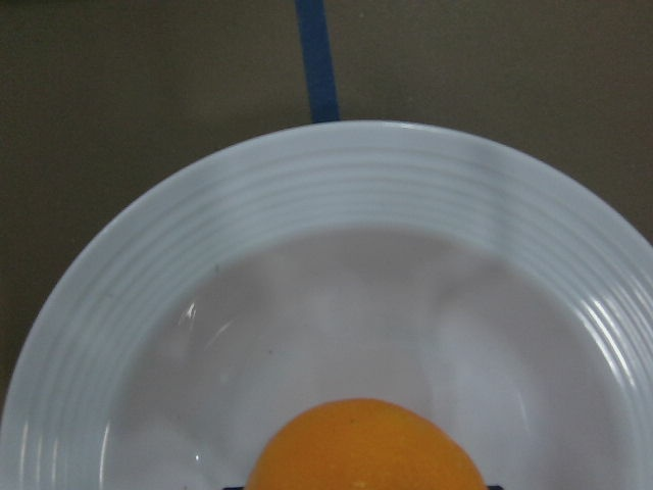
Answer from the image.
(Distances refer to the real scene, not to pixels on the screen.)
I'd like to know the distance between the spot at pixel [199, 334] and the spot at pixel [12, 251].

8.3 centimetres

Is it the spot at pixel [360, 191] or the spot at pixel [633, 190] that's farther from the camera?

the spot at pixel [633, 190]

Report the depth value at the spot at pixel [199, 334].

15.1 centimetres

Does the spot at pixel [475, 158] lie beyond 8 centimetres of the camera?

yes

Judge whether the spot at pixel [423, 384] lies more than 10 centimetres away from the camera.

yes

